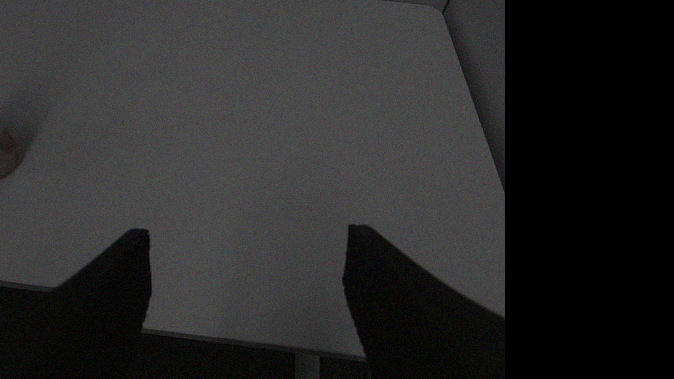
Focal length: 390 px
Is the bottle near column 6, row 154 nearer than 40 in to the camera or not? yes
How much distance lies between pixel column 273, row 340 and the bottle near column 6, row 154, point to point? 12.6 in
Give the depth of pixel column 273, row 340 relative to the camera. 13.1 in
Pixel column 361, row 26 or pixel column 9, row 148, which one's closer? pixel column 9, row 148
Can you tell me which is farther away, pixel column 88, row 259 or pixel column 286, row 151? pixel column 286, row 151
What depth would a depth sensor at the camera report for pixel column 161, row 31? 22.3 in
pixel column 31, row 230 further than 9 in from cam yes
